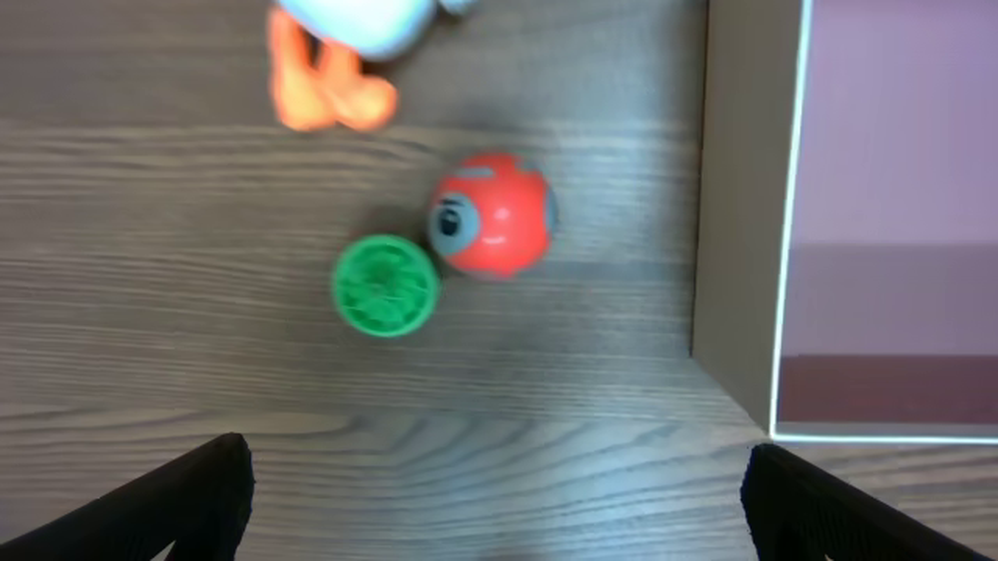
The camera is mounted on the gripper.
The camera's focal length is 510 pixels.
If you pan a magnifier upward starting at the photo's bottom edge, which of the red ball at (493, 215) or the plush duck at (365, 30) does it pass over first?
the red ball
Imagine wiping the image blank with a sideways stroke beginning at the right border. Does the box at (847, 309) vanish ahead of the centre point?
yes
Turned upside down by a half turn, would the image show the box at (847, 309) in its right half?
no
